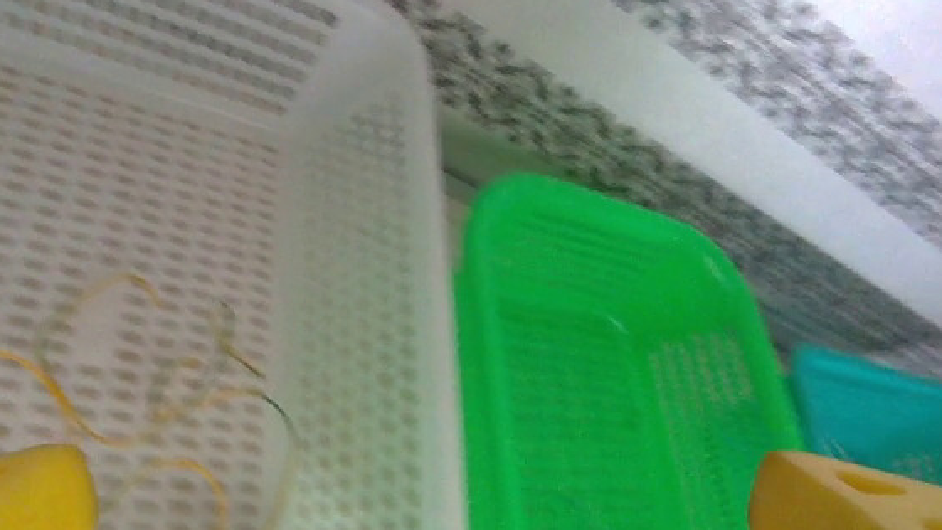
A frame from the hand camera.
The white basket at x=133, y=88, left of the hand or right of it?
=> left
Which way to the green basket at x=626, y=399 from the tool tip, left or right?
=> right
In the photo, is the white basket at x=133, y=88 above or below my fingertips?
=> above
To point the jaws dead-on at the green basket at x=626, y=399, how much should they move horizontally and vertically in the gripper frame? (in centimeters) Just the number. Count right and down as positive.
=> [15.6, 25.6]
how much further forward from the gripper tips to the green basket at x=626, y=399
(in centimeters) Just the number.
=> 32.9
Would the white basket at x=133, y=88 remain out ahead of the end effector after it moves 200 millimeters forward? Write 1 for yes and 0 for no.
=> 1
